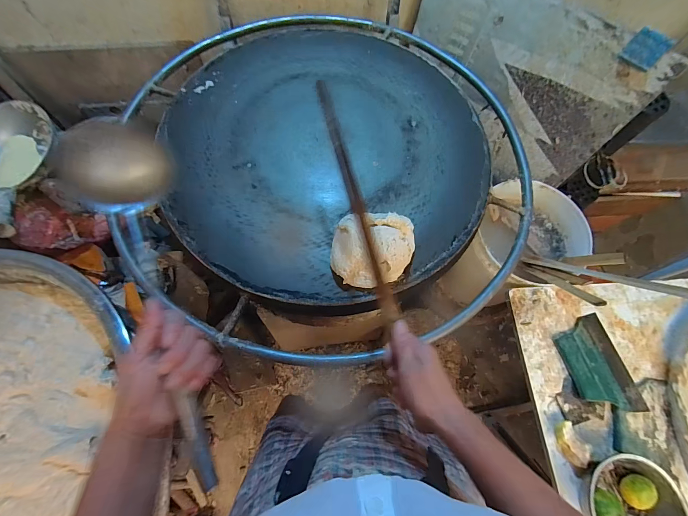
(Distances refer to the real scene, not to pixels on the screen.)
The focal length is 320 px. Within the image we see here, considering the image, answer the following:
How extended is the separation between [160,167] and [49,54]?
950 millimetres

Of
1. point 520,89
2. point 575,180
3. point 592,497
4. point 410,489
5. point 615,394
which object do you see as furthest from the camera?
point 575,180

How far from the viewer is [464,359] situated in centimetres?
129.7

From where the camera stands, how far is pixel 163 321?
32.3 cm

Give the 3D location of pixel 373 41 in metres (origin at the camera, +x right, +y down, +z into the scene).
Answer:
(0.070, -0.505, 0.741)

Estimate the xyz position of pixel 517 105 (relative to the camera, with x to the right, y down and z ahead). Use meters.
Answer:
(0.476, -0.417, 0.871)

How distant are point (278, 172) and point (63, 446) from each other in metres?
0.556

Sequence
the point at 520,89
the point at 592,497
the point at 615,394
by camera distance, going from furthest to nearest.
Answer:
the point at 520,89 > the point at 615,394 > the point at 592,497

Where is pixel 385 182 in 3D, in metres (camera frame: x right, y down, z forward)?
(0.078, -0.142, 0.595)

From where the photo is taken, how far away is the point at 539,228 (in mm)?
857

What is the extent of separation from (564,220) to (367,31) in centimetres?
70.4

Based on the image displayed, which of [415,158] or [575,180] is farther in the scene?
[575,180]

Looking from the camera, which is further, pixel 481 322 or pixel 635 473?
pixel 481 322

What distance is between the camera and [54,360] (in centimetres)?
54.4

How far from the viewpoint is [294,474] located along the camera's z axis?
351 millimetres

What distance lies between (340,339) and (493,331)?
0.650m

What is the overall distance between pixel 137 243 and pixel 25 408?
434 mm

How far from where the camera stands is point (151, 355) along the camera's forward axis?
1.003 feet

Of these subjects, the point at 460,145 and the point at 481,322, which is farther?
the point at 481,322

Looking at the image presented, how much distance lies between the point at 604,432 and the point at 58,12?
1582 millimetres

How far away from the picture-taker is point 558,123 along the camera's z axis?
83.0 cm

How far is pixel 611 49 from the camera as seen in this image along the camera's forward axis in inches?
26.78

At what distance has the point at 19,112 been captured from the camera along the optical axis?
702 mm
